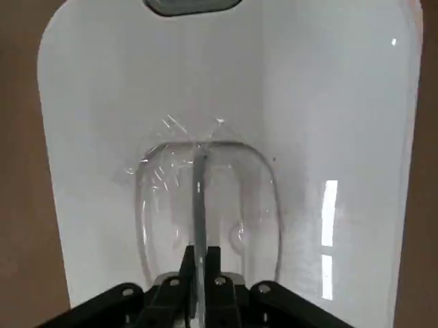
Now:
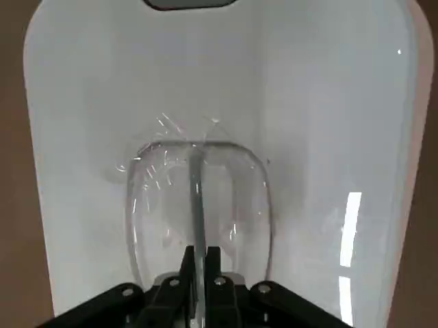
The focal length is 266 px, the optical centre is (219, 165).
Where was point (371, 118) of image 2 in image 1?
[370, 82]
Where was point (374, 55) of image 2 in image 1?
[370, 22]
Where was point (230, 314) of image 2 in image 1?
on the gripper
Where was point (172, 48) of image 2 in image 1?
[183, 28]
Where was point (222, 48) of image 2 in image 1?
[229, 25]
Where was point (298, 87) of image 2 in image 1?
[299, 56]
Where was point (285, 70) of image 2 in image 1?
[286, 41]
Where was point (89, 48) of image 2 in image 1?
[109, 33]
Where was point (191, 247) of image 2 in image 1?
on the gripper
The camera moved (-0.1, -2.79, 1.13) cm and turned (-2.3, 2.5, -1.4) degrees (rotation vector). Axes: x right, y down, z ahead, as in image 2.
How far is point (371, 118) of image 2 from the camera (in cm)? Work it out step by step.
In image 1: (370, 82)
Lens distortion: small
With the camera's turn undone = (370, 82) rotated by (2.3, -2.5, 1.4) degrees = (359, 76)
Shift in y = 76 - 118 = -42 px
Pixels from centre = 76 - 165 = -89 px
Depth = (focal length * move down - pixels from centre * move ahead) / shift = (266 * (-2.79) - (-89) * 1.13) / (-42) = (-742.14 - (-100.57)) / (-42) = -641.57 / (-42) = 15.3 cm
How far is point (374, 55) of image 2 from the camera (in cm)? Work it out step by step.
In image 1: (370, 22)
Lens distortion: small
With the camera's turn undone = (370, 22) rotated by (2.3, -2.5, 1.4) degrees = (362, 15)
Shift in y = 15 - 55 = -40 px
Pixels from centre = 15 - 165 = -150 px
Depth = (focal length * move down - pixels from centre * move ahead) / shift = (266 * (-2.79) - (-150) * 1.13) / (-40) = (-742.14 - (-169.5)) / (-40) = -572.64 / (-40) = 14.3 cm
